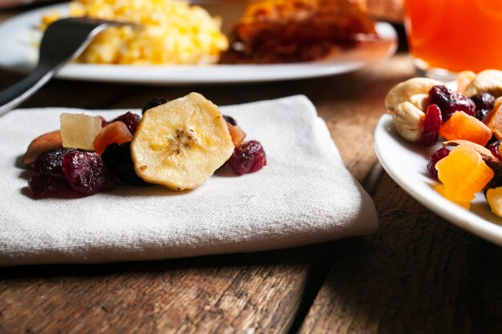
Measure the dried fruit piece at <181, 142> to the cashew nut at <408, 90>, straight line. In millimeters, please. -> Approx. 90 mm.
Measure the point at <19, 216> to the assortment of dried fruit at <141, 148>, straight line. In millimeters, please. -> Approx. 44 mm.
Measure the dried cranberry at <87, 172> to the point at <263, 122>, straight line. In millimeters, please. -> Approx. 89 mm.
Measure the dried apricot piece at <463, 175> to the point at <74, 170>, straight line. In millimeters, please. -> Approx. 120 mm.
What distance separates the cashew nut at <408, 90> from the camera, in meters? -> Approx. 0.331 m.
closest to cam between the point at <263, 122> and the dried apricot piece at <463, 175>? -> The dried apricot piece at <463, 175>.
